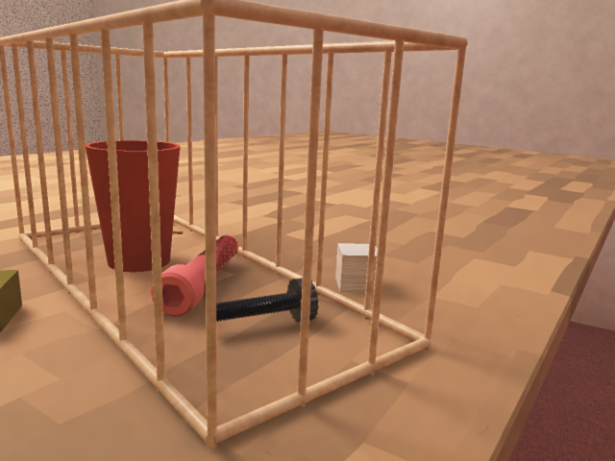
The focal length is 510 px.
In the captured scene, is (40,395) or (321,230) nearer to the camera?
(40,395)

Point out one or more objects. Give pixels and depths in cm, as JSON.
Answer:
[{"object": "cup", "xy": [135, 199], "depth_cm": 39.1}, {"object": "bolt", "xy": [270, 303], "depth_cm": 32.5}]

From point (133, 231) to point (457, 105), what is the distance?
0.856 ft

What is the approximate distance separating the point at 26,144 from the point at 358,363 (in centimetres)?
32.2

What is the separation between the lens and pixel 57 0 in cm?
314.2

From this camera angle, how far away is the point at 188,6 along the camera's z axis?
0.177m

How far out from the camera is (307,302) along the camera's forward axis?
0.767 feet

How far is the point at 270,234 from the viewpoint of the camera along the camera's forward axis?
0.534 m

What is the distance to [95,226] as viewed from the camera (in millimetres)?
518

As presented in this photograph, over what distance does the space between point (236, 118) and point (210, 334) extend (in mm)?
2927

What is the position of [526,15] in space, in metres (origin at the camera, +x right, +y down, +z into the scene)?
(0.940, -0.924, 2.197)

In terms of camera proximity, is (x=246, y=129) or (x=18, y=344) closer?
(x=18, y=344)

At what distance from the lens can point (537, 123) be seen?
7.437 feet

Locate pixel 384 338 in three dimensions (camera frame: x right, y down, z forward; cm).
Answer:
(4.9, 6.8, 32.2)

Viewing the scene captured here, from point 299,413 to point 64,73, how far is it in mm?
389

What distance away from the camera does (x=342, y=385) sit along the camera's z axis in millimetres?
264

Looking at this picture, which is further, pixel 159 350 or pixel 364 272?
pixel 364 272

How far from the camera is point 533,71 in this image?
7.315 feet
